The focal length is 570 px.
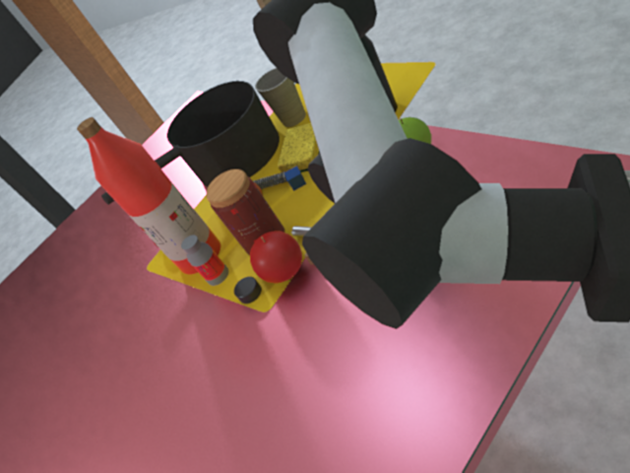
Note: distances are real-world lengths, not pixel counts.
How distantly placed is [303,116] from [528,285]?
0.64 m

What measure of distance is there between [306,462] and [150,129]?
1.67 m

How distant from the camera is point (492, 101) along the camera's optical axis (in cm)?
194.0

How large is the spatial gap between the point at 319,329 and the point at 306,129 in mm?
450

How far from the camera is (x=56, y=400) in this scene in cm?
94.8

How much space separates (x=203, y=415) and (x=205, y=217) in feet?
1.40

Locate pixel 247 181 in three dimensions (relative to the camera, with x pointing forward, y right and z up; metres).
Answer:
(0.890, -0.105, 0.085)

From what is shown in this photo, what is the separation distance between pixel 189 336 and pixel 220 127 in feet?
1.74

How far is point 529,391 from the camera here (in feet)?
4.12

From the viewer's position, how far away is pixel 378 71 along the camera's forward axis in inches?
39.96

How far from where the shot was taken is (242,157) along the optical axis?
110.4 centimetres

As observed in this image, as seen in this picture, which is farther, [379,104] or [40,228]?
[40,228]

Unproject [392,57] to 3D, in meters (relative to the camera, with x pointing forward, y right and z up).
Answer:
(2.391, 0.322, 0.745)

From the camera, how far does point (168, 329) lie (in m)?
0.95

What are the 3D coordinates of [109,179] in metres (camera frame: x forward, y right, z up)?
(0.859, -0.307, 0.085)

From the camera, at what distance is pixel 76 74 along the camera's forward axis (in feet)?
7.04

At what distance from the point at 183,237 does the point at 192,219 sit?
0.04 metres

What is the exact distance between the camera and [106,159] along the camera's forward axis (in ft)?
2.78

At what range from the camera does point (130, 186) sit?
0.87 m
